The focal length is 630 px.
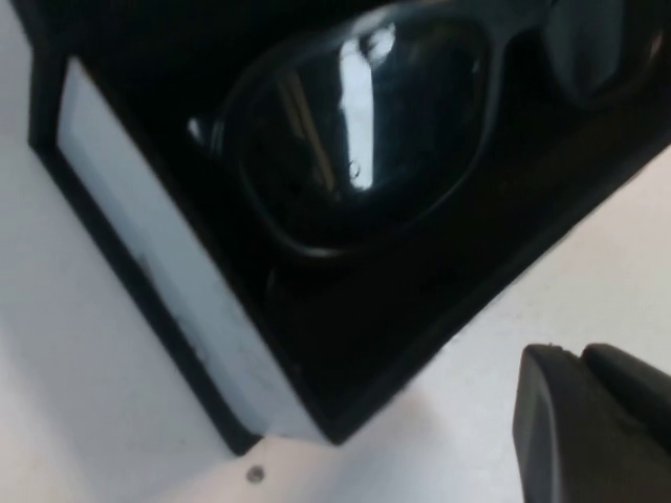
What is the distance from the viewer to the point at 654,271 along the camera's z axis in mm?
155

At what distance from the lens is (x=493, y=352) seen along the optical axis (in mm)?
130

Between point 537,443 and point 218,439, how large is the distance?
0.166 ft

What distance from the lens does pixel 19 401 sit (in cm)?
9.2

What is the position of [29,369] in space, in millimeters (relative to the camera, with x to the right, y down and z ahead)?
(-44, 16, 93)

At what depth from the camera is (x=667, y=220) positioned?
0.161 m

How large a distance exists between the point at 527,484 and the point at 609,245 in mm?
69

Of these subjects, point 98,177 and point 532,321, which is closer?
point 98,177

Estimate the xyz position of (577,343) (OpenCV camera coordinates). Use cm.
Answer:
(5.4, 1.8, 14.0)

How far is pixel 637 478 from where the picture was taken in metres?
0.070

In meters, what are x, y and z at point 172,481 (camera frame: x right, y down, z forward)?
(-0.024, 0.034, 0.098)

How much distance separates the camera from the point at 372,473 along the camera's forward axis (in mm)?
113

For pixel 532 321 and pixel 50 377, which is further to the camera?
pixel 532 321

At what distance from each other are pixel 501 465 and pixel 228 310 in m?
0.073

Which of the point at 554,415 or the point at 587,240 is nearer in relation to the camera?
the point at 554,415

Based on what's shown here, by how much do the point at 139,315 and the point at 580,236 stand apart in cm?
10.1

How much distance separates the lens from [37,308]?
3.76 inches

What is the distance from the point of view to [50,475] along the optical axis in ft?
0.300

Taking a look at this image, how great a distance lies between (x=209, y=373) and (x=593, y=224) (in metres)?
0.099

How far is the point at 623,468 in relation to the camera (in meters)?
0.072

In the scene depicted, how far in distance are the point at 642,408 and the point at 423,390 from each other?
42 mm
